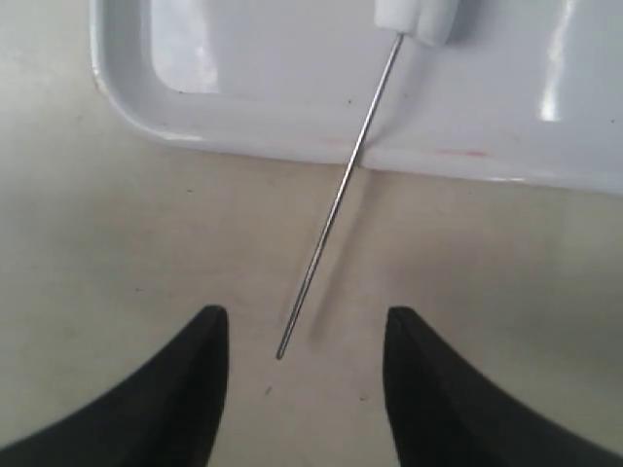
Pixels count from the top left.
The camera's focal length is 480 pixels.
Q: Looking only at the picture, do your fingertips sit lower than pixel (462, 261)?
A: Yes
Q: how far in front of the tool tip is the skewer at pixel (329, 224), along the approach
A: About 64 millimetres
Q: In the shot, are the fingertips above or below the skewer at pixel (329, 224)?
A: Below
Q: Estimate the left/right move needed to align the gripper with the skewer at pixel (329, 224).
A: Right: 8 millimetres
